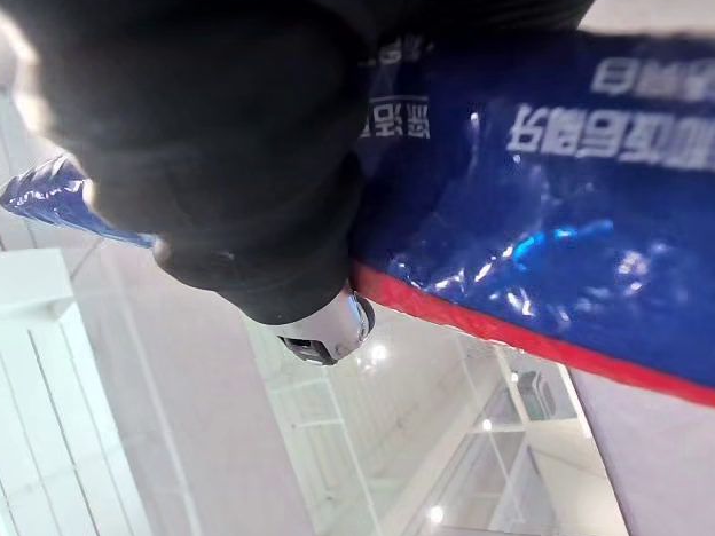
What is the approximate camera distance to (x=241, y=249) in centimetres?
6.3

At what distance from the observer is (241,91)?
4.8 centimetres

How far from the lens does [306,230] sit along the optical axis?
0.067 m

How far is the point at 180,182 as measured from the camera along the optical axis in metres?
0.052

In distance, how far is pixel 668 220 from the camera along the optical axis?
5.7 cm

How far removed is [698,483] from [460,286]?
0.490 metres

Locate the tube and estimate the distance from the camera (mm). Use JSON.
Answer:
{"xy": [542, 220], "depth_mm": 68}

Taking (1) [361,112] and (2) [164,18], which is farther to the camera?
(1) [361,112]

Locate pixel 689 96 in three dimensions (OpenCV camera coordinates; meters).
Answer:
(0.050, -0.026, 0.053)

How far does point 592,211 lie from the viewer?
0.207 feet

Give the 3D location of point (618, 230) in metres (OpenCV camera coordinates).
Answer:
(0.046, -0.007, 0.061)

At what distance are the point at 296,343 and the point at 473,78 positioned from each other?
0.240 feet

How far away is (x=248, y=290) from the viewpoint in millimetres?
69

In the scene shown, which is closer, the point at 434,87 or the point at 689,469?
the point at 434,87

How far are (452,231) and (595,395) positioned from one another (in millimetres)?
458

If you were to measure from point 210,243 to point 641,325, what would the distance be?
0.078 meters

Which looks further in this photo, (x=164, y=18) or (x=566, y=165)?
(x=566, y=165)

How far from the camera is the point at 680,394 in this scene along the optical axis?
0.061 meters
